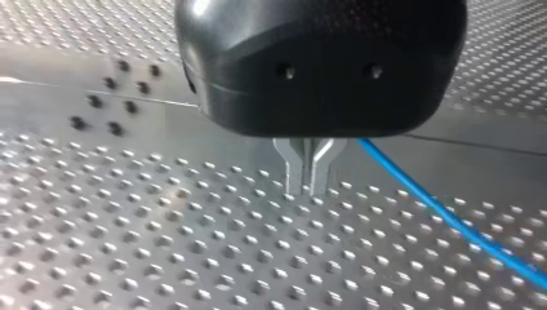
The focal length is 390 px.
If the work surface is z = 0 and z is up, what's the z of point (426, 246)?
0 centimeters
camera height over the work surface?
20 centimeters
